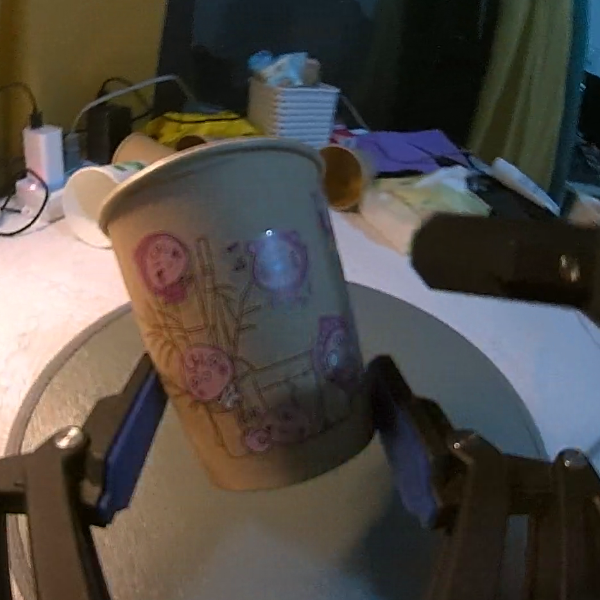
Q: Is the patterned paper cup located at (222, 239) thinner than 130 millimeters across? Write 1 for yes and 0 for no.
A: 1
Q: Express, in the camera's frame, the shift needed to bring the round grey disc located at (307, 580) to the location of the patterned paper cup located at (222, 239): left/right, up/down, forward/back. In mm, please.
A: 28 millimeters left / 141 millimeters up / 39 millimeters back.
